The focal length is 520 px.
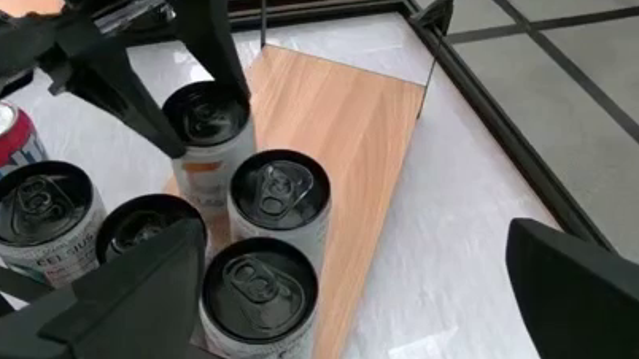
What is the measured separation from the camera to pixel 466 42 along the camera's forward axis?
2192 millimetres

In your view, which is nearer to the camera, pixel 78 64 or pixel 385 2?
pixel 78 64

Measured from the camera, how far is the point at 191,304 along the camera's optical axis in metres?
0.096

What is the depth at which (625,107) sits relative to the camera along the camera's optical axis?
197.9 centimetres

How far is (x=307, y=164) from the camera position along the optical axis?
295 mm

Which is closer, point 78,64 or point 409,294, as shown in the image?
point 78,64

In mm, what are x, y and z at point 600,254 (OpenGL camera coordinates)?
(45, -12, -84)

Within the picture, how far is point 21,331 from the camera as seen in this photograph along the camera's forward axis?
0.063m

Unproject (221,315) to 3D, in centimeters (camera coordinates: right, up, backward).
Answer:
(-4.4, -6.1, -23.3)

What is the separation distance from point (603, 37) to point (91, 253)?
2544 millimetres

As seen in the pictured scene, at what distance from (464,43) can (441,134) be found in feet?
5.691

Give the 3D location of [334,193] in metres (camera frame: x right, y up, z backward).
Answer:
(0.014, -0.012, -0.475)

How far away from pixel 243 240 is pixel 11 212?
119 millimetres

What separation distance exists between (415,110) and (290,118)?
0.444ft

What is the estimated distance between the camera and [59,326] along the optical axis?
6.4 centimetres

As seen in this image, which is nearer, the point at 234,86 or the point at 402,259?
the point at 234,86

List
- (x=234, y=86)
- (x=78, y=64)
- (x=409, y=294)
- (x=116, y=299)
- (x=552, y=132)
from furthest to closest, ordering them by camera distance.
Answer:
(x=552, y=132) > (x=409, y=294) > (x=234, y=86) > (x=78, y=64) > (x=116, y=299)

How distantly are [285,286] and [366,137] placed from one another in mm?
300

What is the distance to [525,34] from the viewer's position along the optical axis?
2251mm

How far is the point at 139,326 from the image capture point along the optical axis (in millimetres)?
76

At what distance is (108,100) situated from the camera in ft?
0.916

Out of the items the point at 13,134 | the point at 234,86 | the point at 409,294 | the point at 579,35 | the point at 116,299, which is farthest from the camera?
the point at 579,35

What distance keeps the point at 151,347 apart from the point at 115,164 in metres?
0.496
